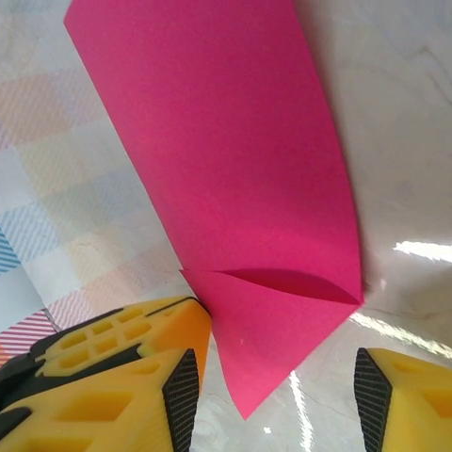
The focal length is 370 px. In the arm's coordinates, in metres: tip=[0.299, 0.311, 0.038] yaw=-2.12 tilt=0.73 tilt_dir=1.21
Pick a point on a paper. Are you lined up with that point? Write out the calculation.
Paper: pixel (208, 85)
Going straight down, the gripper lands at: (330, 311)
Gap right in the image ≈ -0.043 m
Gap up in the image ≈ 0.058 m
Image right, in the arm's axes = (cos(yaw), sin(yaw)) = (cos(-2.12), sin(-2.12)) = (-0.522, -0.853)
Image up, in the arm's axes = (-sin(yaw), cos(yaw)) = (0.853, -0.522)
Move = gap right · image right + gap up · image up = -0.043 · (-0.522, -0.853) + 0.058 · (0.853, -0.522) = (0.072, 0.006) m
Target = tip + move = (0.299, 0.311) + (0.072, 0.006) = (0.371, 0.317) m
Distance to move = √(0.072² + 0.006²) = 0.072 m
Lined up (within 0.02 m)? 0.072 ≥ 0.02, so no
